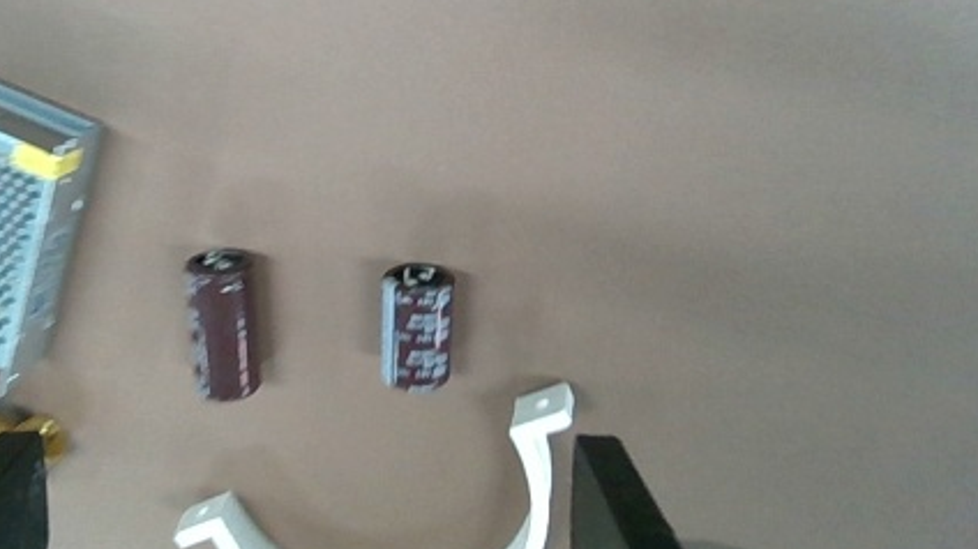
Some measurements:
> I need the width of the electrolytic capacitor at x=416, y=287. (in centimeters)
Around 2.7 cm across.
